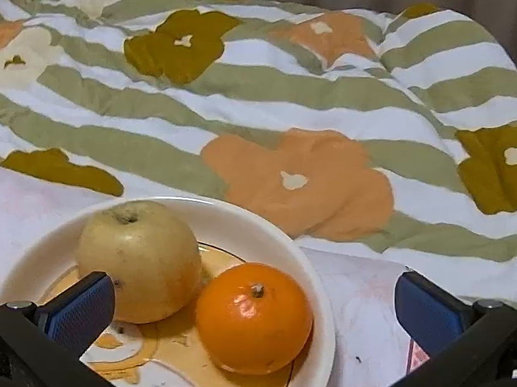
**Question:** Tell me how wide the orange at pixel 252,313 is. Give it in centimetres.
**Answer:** 5.9 centimetres

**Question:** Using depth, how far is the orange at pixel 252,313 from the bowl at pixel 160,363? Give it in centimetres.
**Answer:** 6.9 centimetres

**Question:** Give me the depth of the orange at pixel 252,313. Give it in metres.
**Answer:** 0.218 metres

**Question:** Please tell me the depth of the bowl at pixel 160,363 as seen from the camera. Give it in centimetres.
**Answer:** 24.1 centimetres

